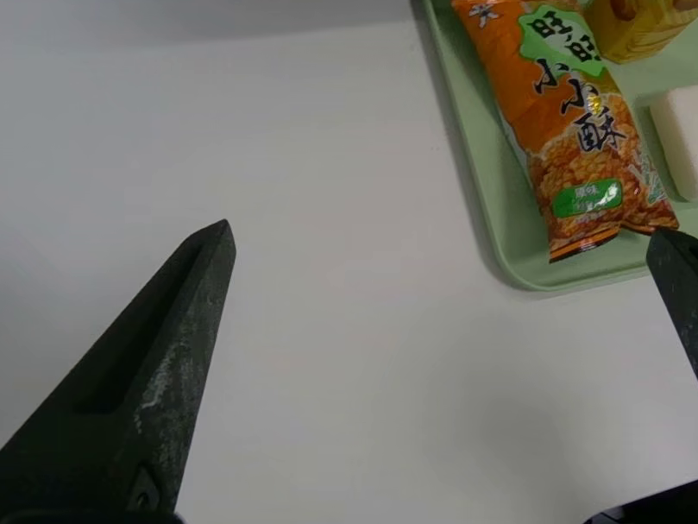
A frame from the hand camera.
further back: the surface at (x=594, y=452) or the surface at (x=184, y=39)	The surface at (x=184, y=39)
further back: the surface at (x=13, y=442) or the surface at (x=245, y=356)	The surface at (x=245, y=356)
the surface at (x=450, y=42) range from camera	40.9 centimetres
the surface at (x=537, y=93) distance from lens	36.2 centimetres
measured depth of the surface at (x=680, y=10)	36.1 centimetres
straight-line distance the surface at (x=184, y=39) to the surface at (x=245, y=356)	22.1 centimetres
